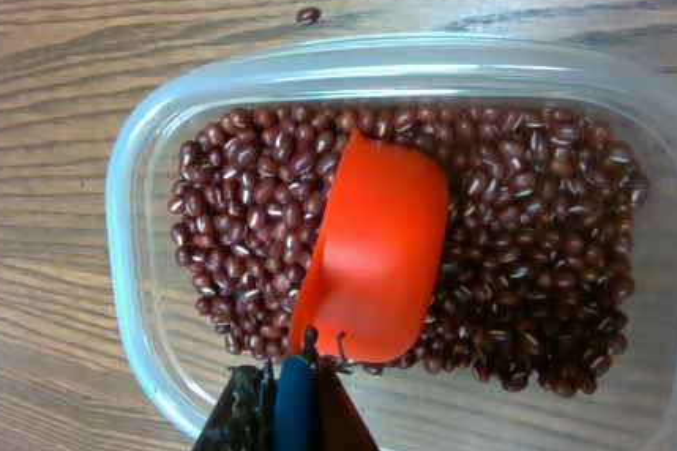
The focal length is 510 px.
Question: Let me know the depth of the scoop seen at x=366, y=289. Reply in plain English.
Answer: Approximately 4.7 inches.

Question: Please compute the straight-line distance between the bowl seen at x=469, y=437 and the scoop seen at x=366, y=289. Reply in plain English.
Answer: Close to 4.8 inches.

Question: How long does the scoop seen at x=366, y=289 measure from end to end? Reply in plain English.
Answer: It measures roughly 2.2 inches.

